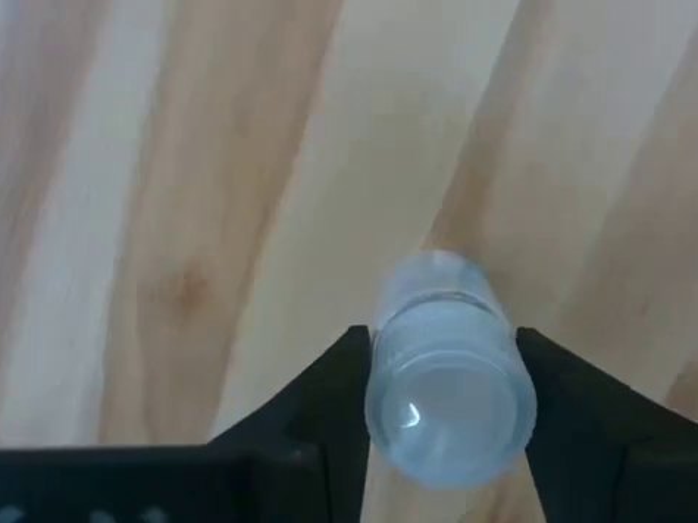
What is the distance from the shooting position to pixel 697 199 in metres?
0.146

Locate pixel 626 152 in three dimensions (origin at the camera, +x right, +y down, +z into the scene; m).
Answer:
(0.090, -0.036, 0.146)

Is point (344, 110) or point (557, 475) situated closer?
point (557, 475)

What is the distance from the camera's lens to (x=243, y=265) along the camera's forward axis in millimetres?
171

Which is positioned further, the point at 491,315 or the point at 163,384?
the point at 163,384

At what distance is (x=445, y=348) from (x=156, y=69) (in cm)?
13.4

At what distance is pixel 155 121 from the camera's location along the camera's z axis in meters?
0.162

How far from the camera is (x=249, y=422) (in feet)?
0.218

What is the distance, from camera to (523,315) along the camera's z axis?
164 mm

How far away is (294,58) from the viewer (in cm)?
15.1

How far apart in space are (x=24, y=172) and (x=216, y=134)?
6.8cm

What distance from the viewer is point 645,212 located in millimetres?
150

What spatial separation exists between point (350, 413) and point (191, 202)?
0.115m

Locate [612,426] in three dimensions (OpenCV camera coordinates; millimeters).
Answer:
(35, 22, 59)

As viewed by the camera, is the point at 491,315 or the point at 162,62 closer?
the point at 491,315

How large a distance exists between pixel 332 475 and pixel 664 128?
148 millimetres

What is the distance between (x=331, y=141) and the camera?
157 mm

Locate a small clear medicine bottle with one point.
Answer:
(447,401)
